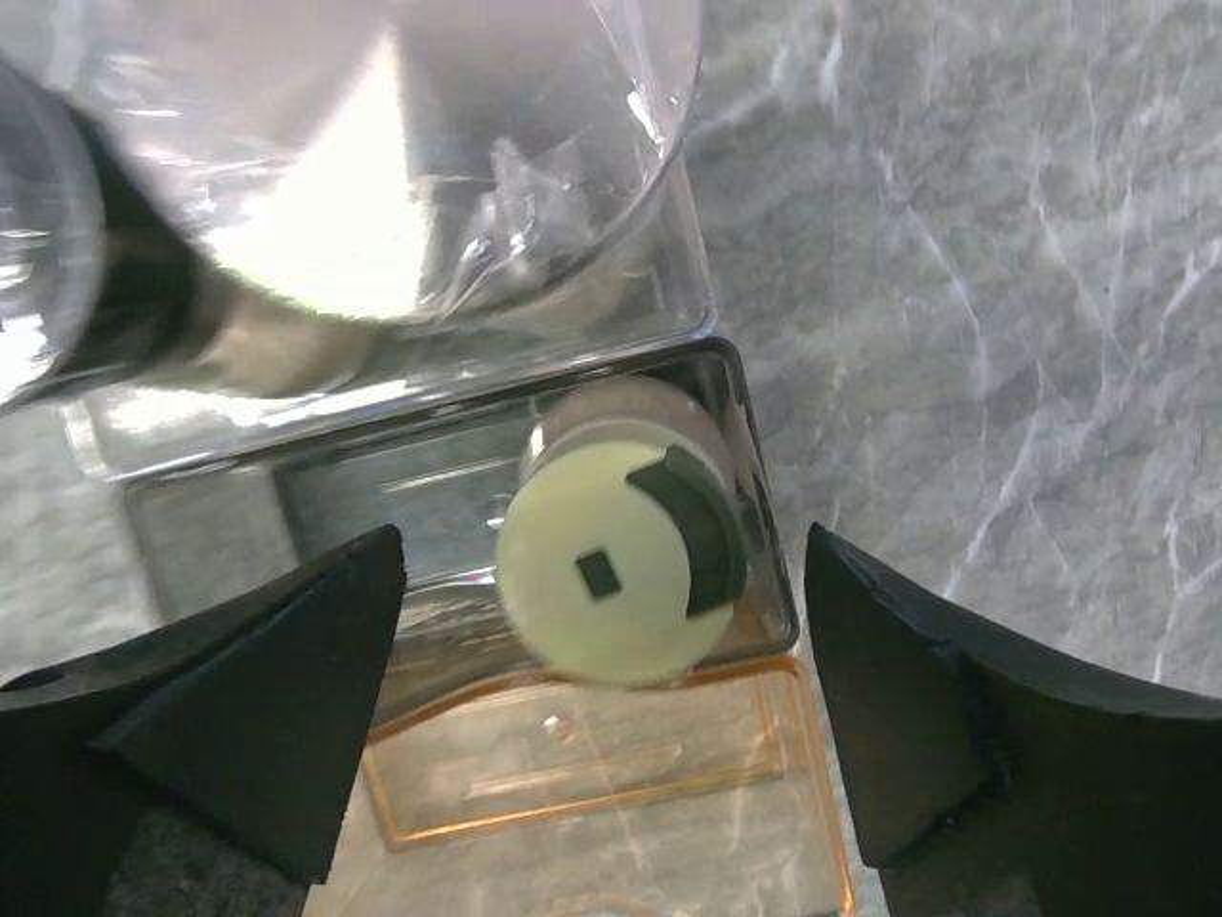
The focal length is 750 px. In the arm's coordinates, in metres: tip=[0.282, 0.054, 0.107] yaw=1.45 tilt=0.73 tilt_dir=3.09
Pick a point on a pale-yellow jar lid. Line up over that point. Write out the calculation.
Pale-yellow jar lid: pixel (610, 570)
Where the gripper would land: (599, 548)
Error right in the image ≈ 0.002 m
Error up in the image ≈ -0.002 m
Image right, in the arm's axes = (cos(yaw), sin(yaw)) = (cos(1.45), sin(1.45)) = (0.121, 0.993)
Image up, in the arm's axes = (-sin(yaw), cos(yaw)) = (-0.993, 0.121)
Move = error right × image right + error up × image up = 0.002 × (0.121, 0.993) + (-0.002) × (-0.993, 0.121) = (0.002, 0.002) m
Target = tip + move = (0.282, 0.054) + (0.002, 0.002) = (0.284, 0.056) m
Distance to move = √(0.002² + 0.002²) = 0.003 m
Lined up already (within 0.02 m)? 0.003 < 0.02, so yes
